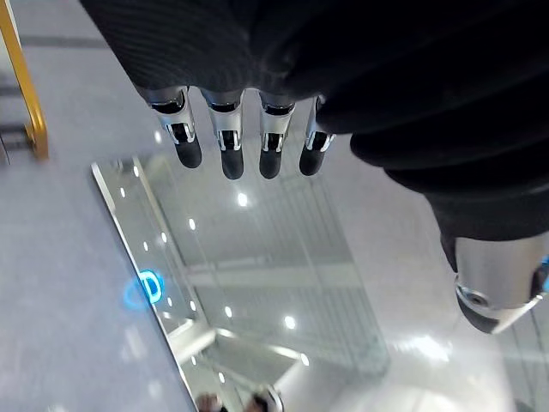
(1) depth of the spot at pixel (x=238, y=174)
Solution: 15.8 centimeters.
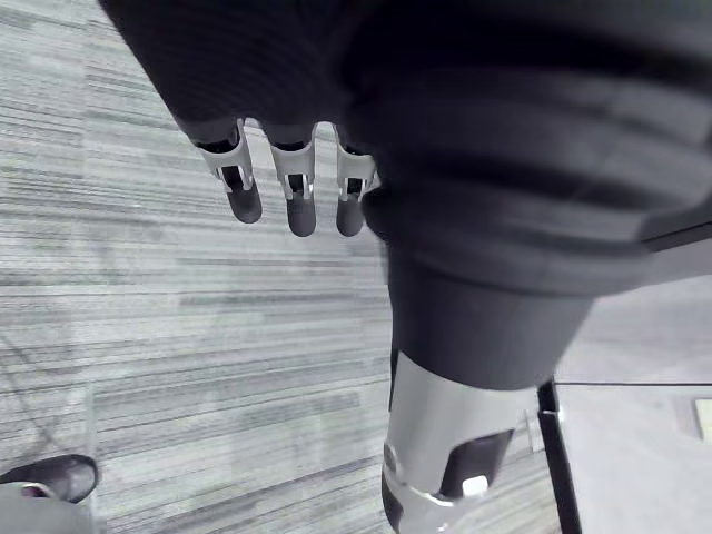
(2) depth of the spot at pixel (x=287, y=289)
Solution: 67.8 centimeters.
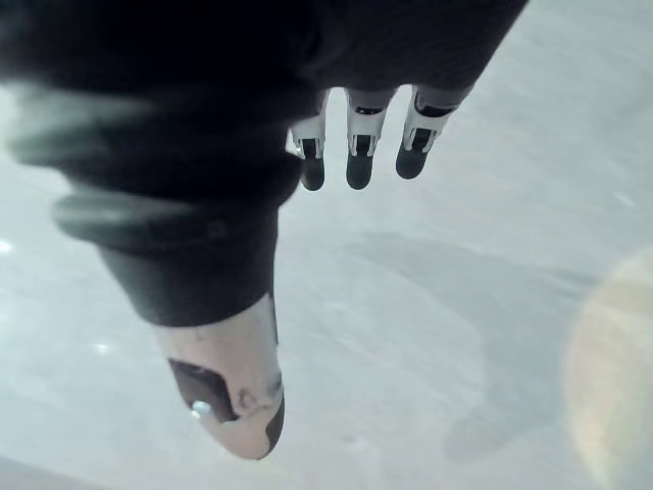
(3) depth of the spot at pixel (x=68, y=250)
Solution: 19.9 centimeters.
